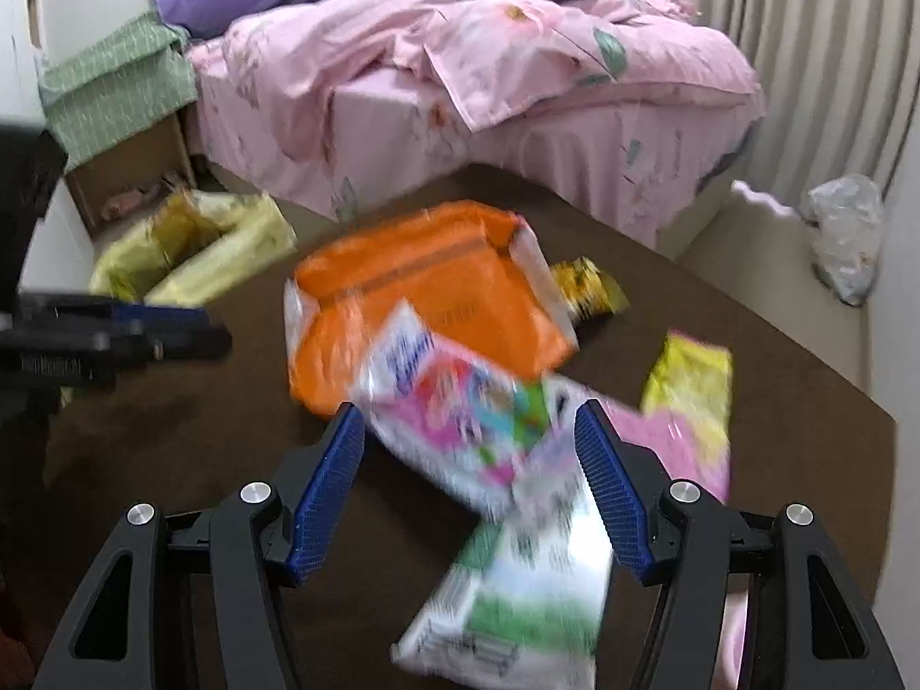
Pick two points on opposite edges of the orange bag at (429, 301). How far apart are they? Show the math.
True size ≈ 14.7 cm
Edges: (286, 328), (553, 279)
Apparent size = √((553 - 286)² + (328 - 279)²) = 271 px
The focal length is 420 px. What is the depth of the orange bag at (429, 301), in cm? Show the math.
Distance from the camera = focal length × true size / apparent size = 420 × 14.7 / 271 = 22.8 cm
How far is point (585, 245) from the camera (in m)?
0.354
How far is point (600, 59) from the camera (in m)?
0.370
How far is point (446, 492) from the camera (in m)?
0.201
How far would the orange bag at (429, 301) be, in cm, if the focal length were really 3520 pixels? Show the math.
Distance from the camera = focal length × true size / apparent size = 3520 × 14.7 / 271 = 190.9 cm
